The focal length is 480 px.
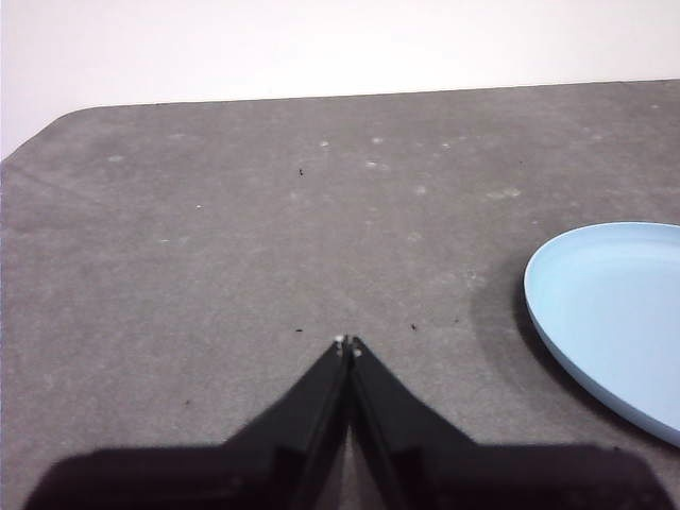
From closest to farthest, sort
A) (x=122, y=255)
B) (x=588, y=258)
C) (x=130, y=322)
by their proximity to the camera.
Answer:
(x=130, y=322), (x=588, y=258), (x=122, y=255)

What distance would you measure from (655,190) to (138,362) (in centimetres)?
46.1

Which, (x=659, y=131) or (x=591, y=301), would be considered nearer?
(x=591, y=301)

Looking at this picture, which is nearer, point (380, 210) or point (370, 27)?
point (380, 210)

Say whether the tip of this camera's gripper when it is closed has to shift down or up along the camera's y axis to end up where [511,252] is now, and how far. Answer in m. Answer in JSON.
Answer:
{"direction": "up", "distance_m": 0.030}

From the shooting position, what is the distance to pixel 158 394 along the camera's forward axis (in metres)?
0.263

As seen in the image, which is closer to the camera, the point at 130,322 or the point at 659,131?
the point at 130,322

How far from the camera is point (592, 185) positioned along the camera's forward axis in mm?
466

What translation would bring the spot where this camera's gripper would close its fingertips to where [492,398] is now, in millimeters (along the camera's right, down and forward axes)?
(77, 50, 126)

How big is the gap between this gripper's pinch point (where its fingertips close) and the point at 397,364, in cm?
15.2

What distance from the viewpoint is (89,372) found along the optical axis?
0.277 m

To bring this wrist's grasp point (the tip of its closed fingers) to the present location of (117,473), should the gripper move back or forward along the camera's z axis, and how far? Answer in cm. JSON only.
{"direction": "back", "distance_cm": 7.9}

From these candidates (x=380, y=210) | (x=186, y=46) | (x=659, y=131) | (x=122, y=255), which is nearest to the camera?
(x=122, y=255)

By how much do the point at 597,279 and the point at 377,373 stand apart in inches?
10.84

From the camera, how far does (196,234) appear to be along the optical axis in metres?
0.403

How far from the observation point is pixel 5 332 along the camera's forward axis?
1.006 ft

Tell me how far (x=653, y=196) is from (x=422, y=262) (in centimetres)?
24.8

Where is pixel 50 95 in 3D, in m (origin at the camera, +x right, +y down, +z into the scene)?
(-0.425, -0.230, 0.692)

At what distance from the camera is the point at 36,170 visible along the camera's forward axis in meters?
0.518

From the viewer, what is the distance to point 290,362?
0.280 m

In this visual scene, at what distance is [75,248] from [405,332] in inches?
10.76

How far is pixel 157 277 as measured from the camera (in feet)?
1.156

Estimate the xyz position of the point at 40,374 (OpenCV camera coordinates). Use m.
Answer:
(-0.175, 0.068, 0.277)

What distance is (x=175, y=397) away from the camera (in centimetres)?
26.1

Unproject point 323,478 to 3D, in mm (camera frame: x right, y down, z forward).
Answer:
(-5, 41, 90)

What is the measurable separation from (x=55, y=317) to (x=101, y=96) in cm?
49.6

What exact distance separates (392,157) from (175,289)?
289 mm
